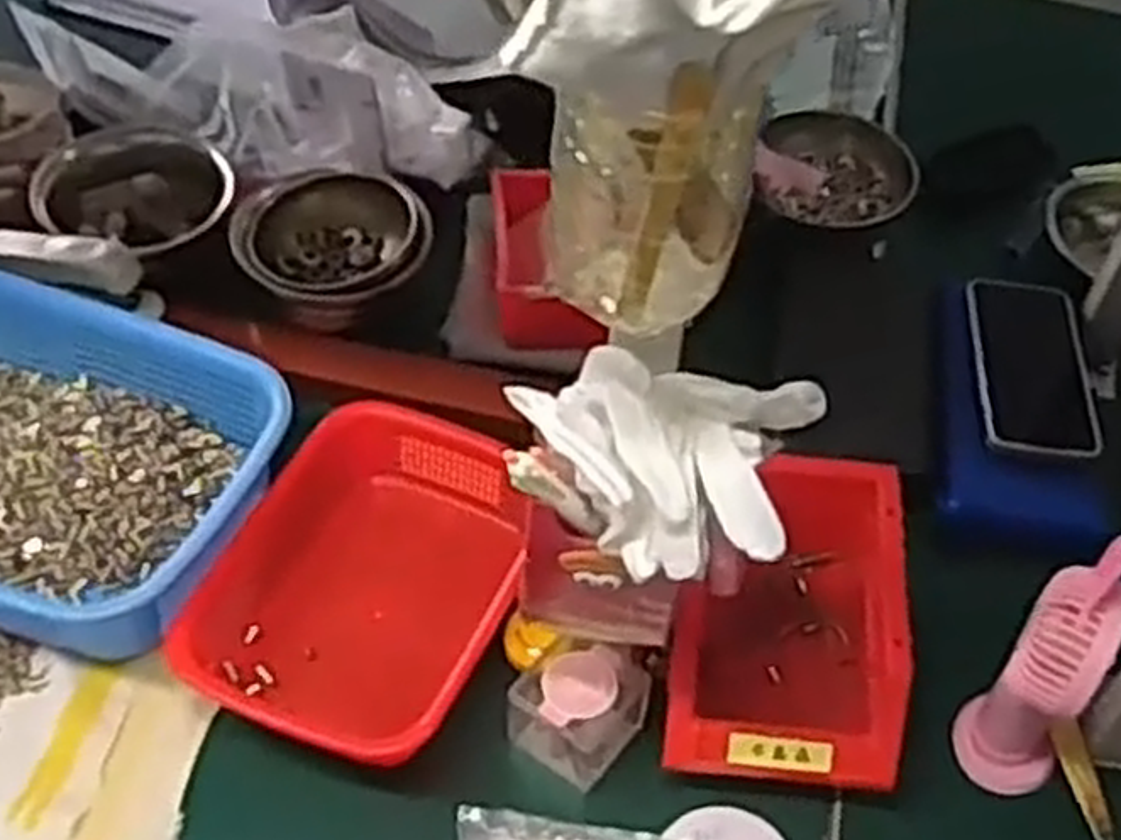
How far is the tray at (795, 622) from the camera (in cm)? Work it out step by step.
Opposite edges: (783, 453), (783, 784)
True size ≈ 18.9 cm
Size in the image = 784 − 453 = 331 px
Focal length ≈ 1330 px
Depth = focal length × true size ÷ size in the image = 1330 × 18.9 ÷ 331 = 75.9 cm
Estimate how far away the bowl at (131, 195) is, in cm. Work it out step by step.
Opposite edges: (40, 163), (226, 217)
True size ≈ 13.4 cm
Size in the image = √((226 − 40)² + (217 − 163)²) = 194 px
Depth = focal length × true size ÷ size in the image = 1330 × 13.4 ÷ 194 = 91.9 cm
